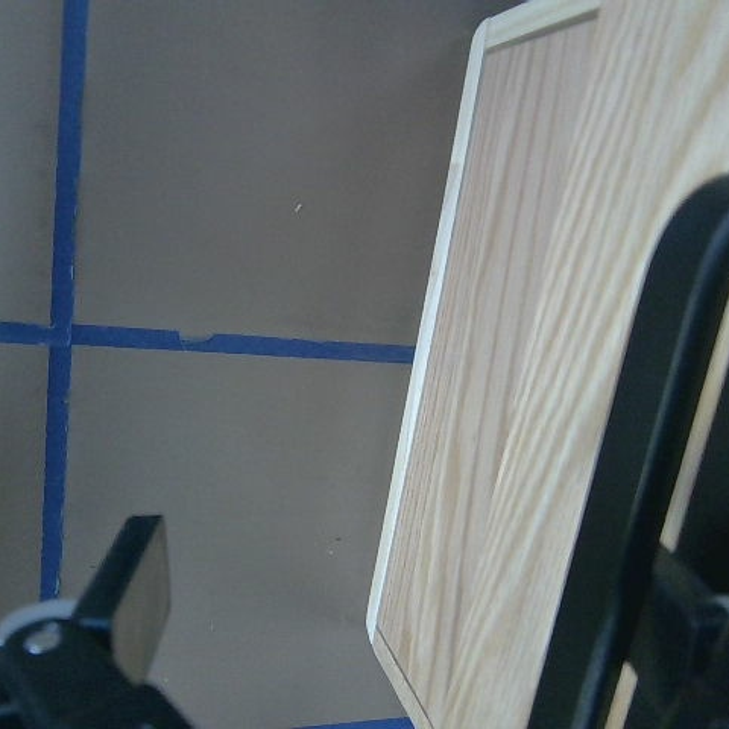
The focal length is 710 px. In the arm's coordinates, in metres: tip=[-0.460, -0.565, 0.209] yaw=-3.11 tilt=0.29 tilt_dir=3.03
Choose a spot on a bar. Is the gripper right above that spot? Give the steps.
Bar: at (634, 501)
Going straight down, the gripper lands at: (238, 343)
Offset right in the image ≈ 0.027 m
Offset up in the image ≈ 0.026 m, ignoring height (the point only appears below the landing spot because of the viewpoint)
Image right, in the arm's axes = (cos(yaw), sin(yaw)) = (cos(-3.11), sin(-3.11)) = (-1.000, -0.032)
Image up, in the arm's axes = (-sin(yaw), cos(yaw)) = (0.032, -1.000)
Move = offset right * image right + offset up * image up = 0.027 * (-1.000, -0.032) + 0.026 * (0.032, -1.000) = (-0.026, -0.027) m
New position = tip + move = (-0.460, -0.565) + (-0.026, -0.027) = (-0.486, -0.592) m
Distance to move = sqrt((-0.026)^2 + (-0.027)^2) = 0.037 m
Lined up (within 0.02 m)? 0.037 >= 0.02, so no
